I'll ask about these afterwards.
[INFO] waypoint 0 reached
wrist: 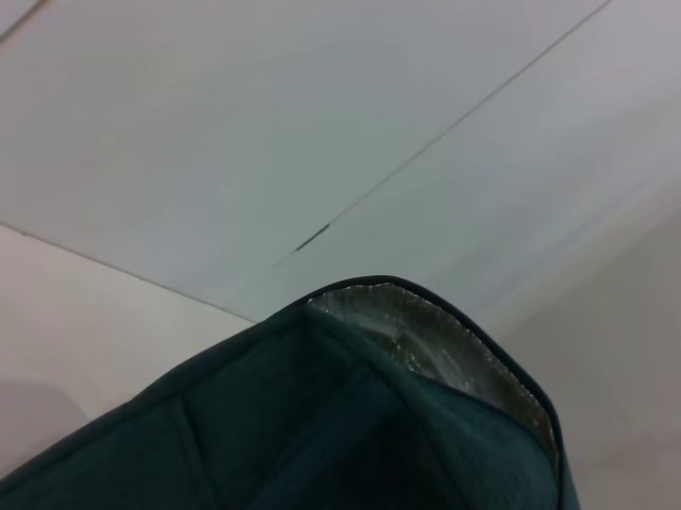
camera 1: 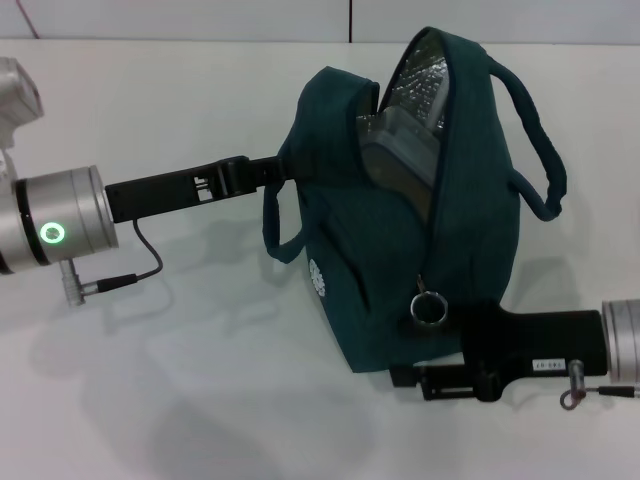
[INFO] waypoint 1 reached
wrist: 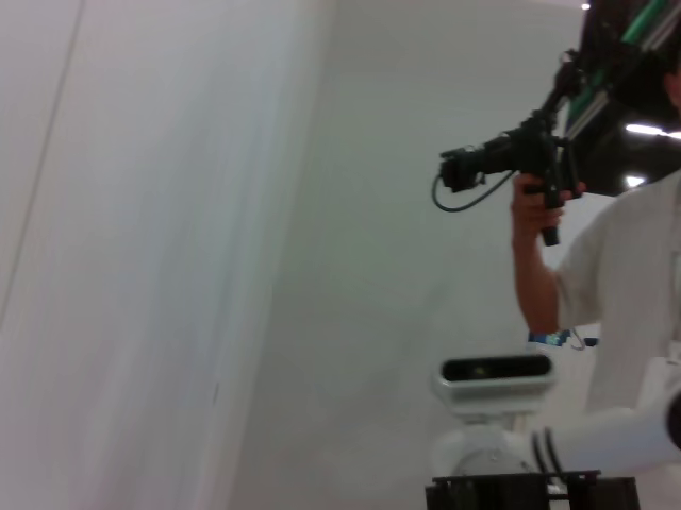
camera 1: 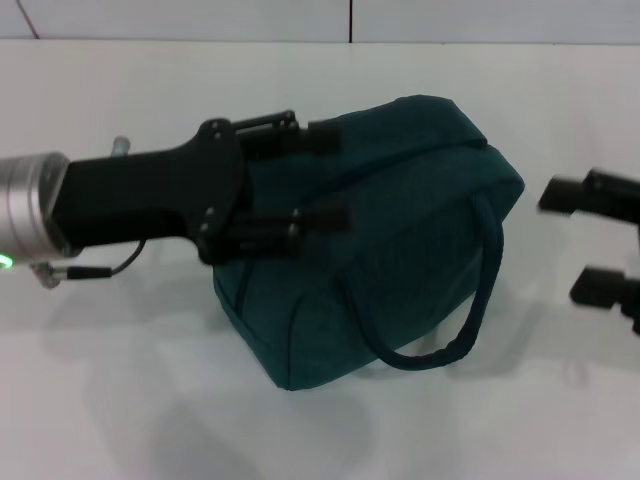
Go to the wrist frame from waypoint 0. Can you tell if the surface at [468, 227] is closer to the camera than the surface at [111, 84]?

no

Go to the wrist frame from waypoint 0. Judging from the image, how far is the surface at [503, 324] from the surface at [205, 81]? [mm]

1238

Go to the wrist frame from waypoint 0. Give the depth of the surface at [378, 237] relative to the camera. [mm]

758

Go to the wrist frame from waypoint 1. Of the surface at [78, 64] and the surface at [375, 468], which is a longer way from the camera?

surface at [375, 468]

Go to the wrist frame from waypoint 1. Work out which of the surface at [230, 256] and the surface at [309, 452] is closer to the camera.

surface at [230, 256]

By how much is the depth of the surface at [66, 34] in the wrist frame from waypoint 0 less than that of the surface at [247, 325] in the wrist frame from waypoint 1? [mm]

1143

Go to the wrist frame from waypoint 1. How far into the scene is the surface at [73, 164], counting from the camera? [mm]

660

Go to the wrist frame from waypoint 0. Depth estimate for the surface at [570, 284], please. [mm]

1596

